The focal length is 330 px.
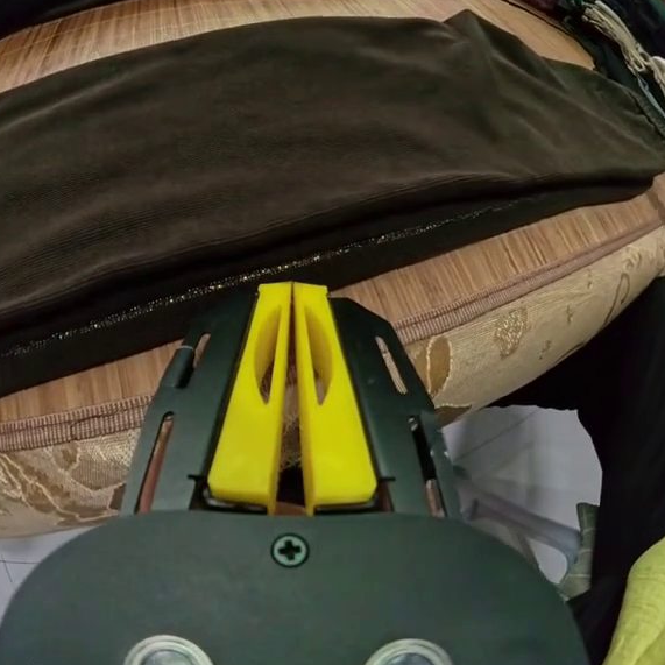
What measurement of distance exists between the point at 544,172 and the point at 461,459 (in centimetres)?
92.7

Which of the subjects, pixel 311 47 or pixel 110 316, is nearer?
pixel 110 316

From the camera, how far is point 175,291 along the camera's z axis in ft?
0.632

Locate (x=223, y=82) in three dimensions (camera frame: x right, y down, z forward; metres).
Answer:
(-0.098, -0.237, 0.241)

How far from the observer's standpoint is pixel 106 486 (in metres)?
0.176

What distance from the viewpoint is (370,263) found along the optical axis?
0.782 ft

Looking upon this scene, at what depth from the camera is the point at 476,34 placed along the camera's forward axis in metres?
0.345

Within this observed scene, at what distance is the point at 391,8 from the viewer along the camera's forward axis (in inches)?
15.94

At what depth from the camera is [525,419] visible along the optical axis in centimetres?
109.2

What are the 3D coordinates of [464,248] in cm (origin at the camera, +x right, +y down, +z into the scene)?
(11.7, -7.0, 27.1)

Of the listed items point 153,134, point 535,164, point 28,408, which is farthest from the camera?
point 535,164

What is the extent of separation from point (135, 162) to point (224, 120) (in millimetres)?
85

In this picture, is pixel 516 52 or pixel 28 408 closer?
pixel 28 408

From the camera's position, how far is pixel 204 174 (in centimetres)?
21.4

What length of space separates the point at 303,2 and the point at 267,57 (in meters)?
0.247

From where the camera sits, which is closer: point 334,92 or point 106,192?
point 106,192

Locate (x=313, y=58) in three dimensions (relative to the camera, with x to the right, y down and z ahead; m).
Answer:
(-0.011, -0.290, 0.273)

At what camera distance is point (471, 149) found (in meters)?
0.288

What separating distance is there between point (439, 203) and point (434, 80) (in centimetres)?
18.6

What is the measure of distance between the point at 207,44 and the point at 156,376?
1.124ft

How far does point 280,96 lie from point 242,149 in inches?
3.21

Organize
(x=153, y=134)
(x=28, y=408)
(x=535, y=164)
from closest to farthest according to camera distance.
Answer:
(x=28, y=408) → (x=153, y=134) → (x=535, y=164)

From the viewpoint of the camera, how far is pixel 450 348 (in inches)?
9.96
